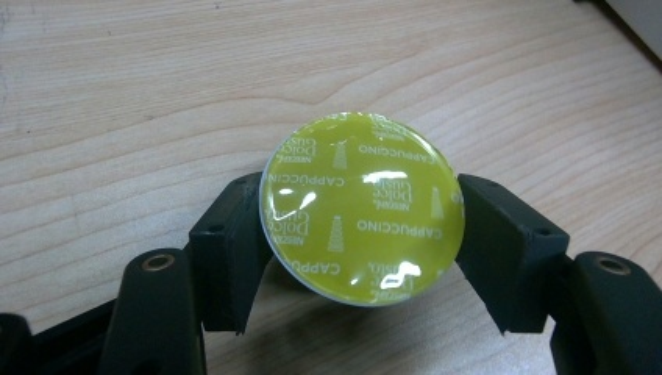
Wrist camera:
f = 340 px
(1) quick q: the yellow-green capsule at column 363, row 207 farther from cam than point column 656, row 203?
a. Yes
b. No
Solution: b
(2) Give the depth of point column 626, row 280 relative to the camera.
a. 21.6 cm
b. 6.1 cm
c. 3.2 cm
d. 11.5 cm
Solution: b
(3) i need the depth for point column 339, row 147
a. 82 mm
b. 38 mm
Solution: a
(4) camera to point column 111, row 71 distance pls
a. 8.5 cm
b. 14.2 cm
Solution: b
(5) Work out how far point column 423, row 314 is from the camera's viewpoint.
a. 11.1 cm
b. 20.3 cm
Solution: a
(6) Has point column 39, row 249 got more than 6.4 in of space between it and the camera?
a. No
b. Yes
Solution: a
